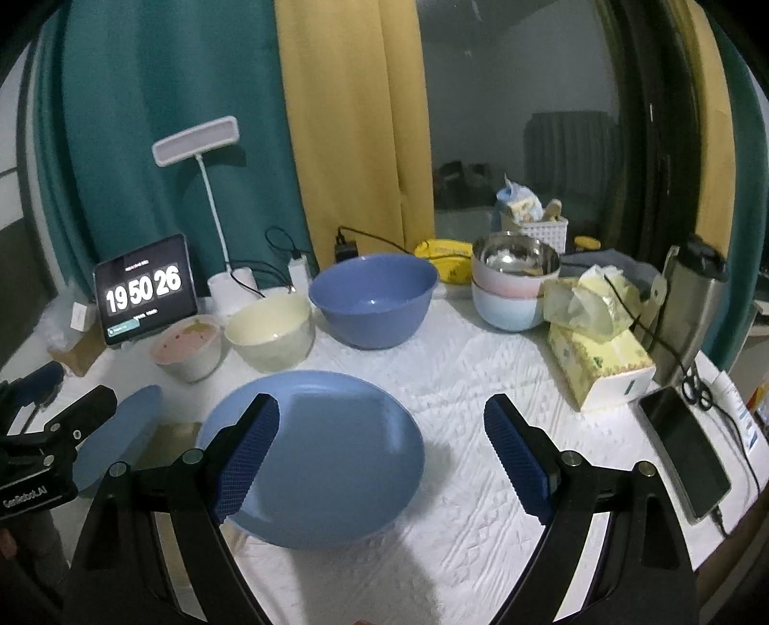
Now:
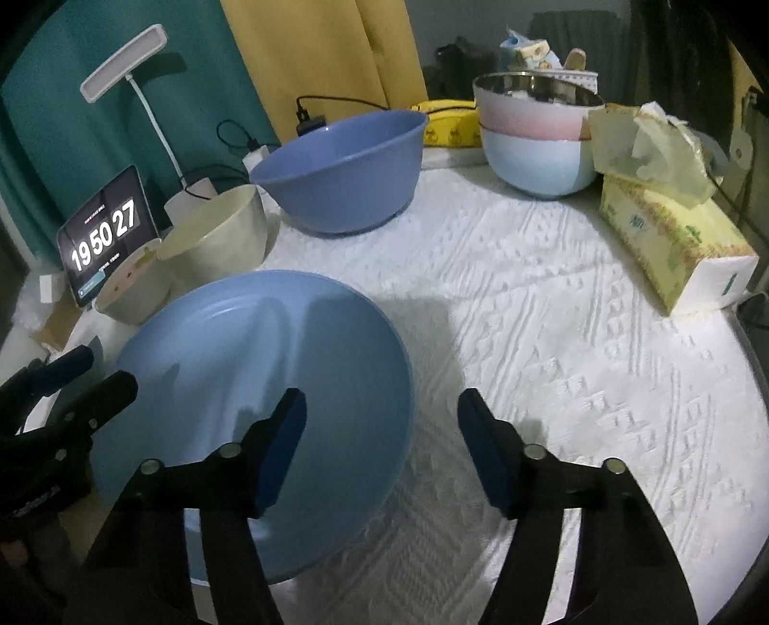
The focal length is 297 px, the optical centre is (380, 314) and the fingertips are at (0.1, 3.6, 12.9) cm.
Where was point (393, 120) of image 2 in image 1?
[412, 267]
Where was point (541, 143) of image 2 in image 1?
[510, 301]
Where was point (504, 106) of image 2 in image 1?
[490, 273]
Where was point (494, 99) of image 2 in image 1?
[484, 268]
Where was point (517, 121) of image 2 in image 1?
[497, 285]
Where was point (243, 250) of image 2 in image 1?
[298, 349]
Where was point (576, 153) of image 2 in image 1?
[533, 306]
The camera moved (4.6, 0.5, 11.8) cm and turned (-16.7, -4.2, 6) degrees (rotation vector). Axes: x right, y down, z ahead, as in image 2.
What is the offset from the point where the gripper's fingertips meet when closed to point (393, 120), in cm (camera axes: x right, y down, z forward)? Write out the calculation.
In image 1: (412, 267)
Lens distortion: too large to triangulate
Depth ≈ 24.9 cm
Right of the camera ≈ 1.2 cm
Down from the camera ≈ -19.3 cm
Offset = (right, down, depth) − fingertips = (1.2, -19.3, 24.9) − (0.1, 3.6, 12.9) = (1.1, -22.9, 12.0) cm
Is that point where the fingertips would close? no
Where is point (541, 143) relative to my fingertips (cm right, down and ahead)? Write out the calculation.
In image 1: (510, 301)
Lens distortion: too large to triangulate
Depth ≈ 16.6 cm
Right of the camera ≈ 11.7 cm
Down from the camera ≈ -12.5 cm
Offset = (right, down, depth) − fingertips = (11.7, -12.5, 16.6) − (0.1, 3.6, 12.9) = (11.6, -16.1, 3.7) cm
Is that point where the fingertips would close? no
